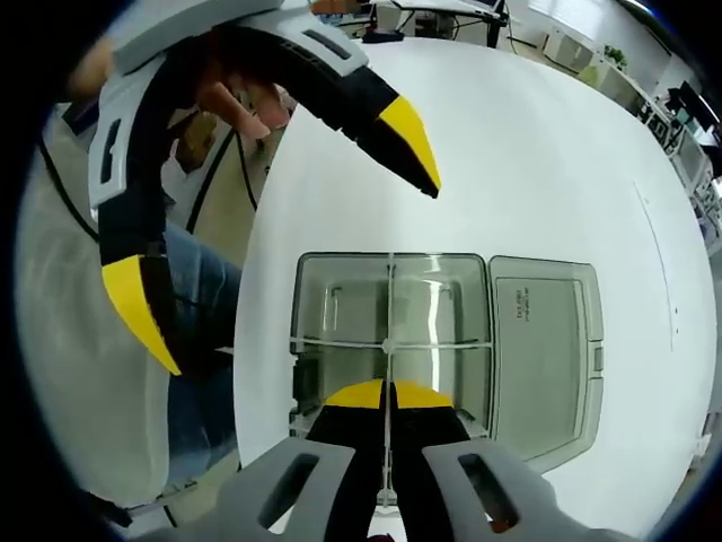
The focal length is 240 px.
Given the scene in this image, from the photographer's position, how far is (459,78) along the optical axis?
11.13 inches

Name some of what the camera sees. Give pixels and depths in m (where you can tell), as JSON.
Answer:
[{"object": "divider", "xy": [390, 305], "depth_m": 0.179}, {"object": "clear fixture", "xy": [389, 339]}]

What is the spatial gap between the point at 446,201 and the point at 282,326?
0.179 meters

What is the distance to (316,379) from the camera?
0.503 feet

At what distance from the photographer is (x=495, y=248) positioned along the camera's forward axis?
0.615 ft

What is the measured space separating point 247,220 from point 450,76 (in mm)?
1157

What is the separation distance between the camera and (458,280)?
179 mm

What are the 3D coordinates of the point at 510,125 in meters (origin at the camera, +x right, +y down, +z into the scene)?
(0.179, -0.202, 0.239)

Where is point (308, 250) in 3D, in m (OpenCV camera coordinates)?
(-0.060, -0.021, 0.199)

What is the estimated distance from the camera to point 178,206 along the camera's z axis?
1.069 metres

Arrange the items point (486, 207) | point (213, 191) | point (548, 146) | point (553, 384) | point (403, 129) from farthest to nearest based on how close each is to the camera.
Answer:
1. point (213, 191)
2. point (548, 146)
3. point (486, 207)
4. point (553, 384)
5. point (403, 129)

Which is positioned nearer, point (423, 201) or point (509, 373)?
point (509, 373)

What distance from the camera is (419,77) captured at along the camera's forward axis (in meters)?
0.284

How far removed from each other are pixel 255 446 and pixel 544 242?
0.325 m

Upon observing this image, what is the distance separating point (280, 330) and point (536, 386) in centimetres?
21.2

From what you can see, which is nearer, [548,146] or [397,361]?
[397,361]

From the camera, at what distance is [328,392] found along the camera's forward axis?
0.528 ft

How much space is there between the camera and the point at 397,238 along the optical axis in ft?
0.642
